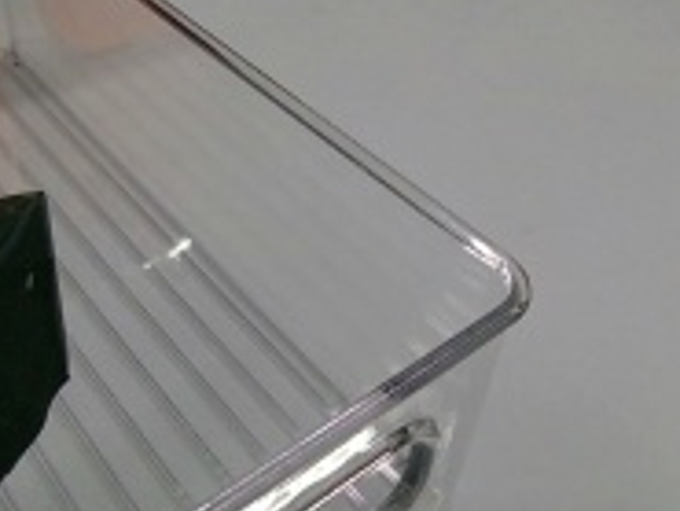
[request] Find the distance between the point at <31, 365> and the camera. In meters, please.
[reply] 0.088 meters.
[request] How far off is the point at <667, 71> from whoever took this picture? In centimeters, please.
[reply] 33.8 centimeters.
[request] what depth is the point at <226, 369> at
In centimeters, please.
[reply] 20.7 centimeters.
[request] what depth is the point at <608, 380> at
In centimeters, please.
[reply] 21.2 centimeters.
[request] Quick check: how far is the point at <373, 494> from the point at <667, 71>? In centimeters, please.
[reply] 27.1 centimeters.
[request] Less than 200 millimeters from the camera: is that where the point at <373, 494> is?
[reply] Yes.
